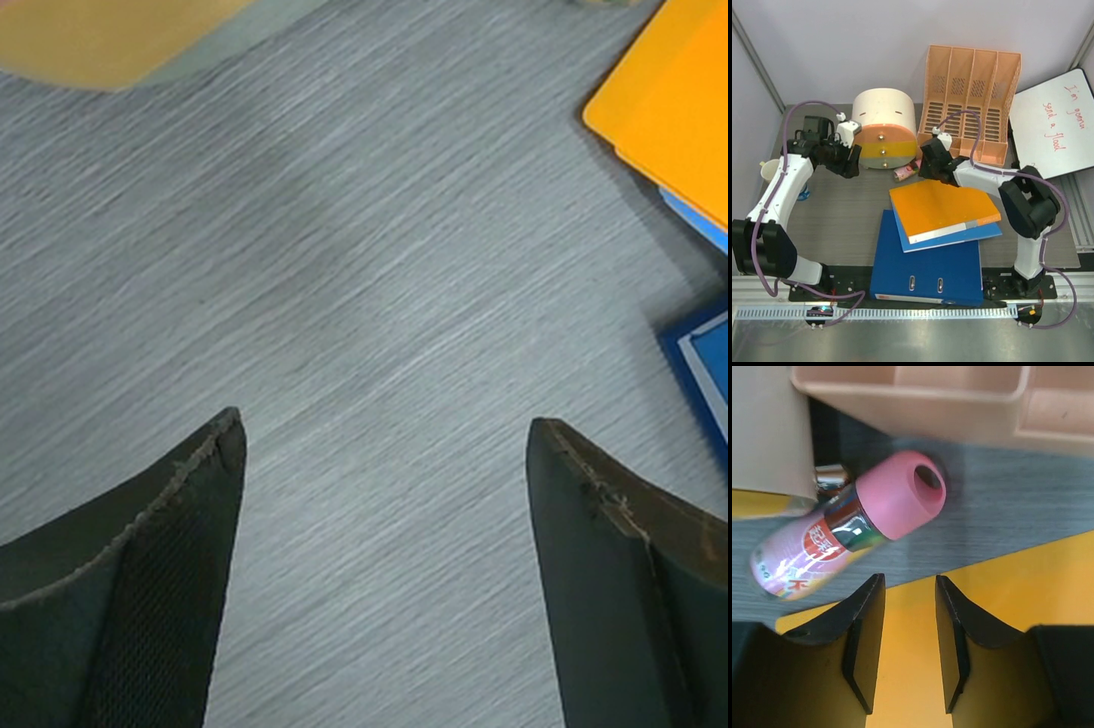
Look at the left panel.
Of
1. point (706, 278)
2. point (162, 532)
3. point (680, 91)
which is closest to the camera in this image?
point (162, 532)

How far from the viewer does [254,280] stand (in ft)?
0.984

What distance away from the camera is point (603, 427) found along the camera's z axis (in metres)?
0.321

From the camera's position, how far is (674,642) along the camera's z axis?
0.075m

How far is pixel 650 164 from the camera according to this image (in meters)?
0.280

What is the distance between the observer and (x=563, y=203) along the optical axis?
298 millimetres

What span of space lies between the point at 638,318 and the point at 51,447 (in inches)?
9.22

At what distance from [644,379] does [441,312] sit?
0.289ft

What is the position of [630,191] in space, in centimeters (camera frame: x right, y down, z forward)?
(10.3, -6.7, 29.8)

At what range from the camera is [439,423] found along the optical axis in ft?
1.041

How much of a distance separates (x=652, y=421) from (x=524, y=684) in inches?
5.08

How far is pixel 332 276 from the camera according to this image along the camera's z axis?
30.1 centimetres

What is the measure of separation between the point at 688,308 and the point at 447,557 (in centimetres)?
14.1

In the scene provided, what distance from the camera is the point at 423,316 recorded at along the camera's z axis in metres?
0.307

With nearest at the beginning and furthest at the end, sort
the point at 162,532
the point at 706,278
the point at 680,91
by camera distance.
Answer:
the point at 162,532
the point at 680,91
the point at 706,278

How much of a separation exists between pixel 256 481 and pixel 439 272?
0.110 meters

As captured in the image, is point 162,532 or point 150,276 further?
point 150,276

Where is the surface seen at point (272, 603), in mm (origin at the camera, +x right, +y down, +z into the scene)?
(-37, 98, 333)

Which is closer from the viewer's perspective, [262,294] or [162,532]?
[162,532]

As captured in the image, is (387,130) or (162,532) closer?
(162,532)

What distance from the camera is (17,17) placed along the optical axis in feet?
0.468

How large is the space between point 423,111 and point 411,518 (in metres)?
0.160

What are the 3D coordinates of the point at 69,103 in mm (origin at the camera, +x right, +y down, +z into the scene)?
(-104, -92, 282)
